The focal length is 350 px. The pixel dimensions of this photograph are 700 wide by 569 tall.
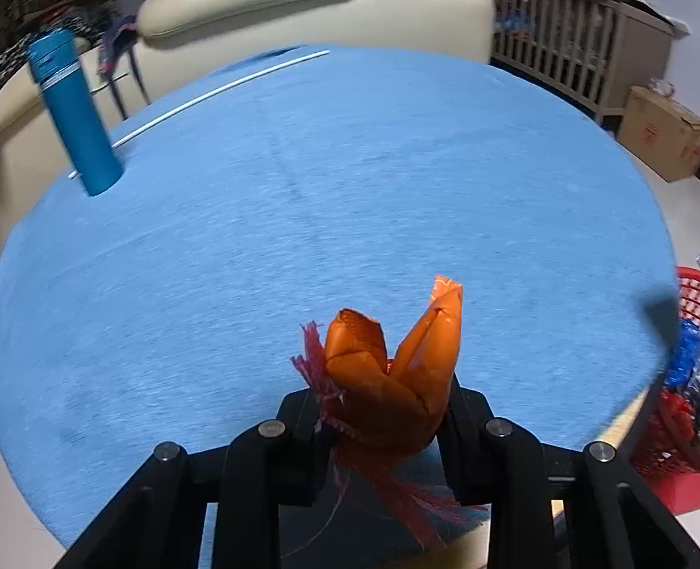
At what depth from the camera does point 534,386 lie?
6.63 inches

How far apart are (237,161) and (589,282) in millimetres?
354

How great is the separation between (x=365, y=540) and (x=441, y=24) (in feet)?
3.122

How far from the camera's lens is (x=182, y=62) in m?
0.605

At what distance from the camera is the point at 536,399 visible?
16.4 centimetres

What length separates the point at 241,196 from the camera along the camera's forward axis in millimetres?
306

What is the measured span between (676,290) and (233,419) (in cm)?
33.3

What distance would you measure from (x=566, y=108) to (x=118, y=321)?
23.60 inches

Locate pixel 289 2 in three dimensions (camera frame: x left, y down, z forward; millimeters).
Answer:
(148, -607, 571)

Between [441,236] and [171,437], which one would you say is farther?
[441,236]

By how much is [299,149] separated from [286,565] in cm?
35.7

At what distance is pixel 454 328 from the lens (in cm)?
8.1

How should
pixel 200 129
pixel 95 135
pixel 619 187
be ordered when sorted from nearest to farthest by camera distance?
pixel 619 187
pixel 95 135
pixel 200 129

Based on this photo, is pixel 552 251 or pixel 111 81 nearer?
pixel 552 251

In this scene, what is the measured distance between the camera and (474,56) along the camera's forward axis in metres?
0.762

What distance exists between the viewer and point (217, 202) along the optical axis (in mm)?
306

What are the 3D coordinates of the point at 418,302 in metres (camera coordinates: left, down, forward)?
(-0.042, 0.011, 0.213)

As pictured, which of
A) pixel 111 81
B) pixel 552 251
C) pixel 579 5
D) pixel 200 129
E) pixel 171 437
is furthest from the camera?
pixel 579 5

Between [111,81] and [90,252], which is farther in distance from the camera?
[111,81]

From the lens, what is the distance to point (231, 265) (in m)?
0.251

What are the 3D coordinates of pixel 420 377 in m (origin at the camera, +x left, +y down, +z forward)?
(-0.016, 0.022, 0.078)

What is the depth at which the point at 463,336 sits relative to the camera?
0.194m

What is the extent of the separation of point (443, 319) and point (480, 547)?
0.398 ft
